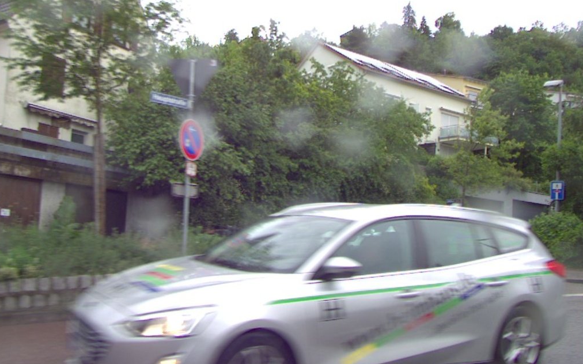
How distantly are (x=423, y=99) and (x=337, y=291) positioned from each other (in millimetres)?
49666

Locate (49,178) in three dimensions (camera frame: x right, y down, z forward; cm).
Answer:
(-820, -11, 1835)

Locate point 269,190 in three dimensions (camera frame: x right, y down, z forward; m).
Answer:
(-0.98, 0.36, 23.74)

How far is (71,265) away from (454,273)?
4535 millimetres

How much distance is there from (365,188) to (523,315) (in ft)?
77.6

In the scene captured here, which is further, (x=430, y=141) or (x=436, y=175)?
(x=430, y=141)

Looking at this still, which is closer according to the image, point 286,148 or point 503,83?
point 286,148

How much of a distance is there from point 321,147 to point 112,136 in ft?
39.0

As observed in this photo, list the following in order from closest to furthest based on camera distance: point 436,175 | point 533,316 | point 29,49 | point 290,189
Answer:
point 533,316
point 29,49
point 290,189
point 436,175

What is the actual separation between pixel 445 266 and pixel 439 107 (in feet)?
165

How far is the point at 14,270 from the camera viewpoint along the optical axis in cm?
630

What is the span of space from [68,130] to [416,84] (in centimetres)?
3574

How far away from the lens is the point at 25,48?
749cm

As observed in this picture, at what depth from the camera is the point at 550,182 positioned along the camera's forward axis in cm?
2166

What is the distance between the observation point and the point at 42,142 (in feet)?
59.2

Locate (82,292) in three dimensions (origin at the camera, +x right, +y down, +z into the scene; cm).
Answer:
(-257, 131, 669)

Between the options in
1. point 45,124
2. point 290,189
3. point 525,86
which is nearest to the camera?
point 45,124

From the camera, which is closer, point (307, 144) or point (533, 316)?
point (533, 316)

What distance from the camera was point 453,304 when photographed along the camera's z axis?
15.4 feet

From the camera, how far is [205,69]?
27.6 feet

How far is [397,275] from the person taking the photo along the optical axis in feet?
14.6

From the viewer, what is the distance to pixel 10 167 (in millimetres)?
16674

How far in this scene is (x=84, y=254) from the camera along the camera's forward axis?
6.94 m
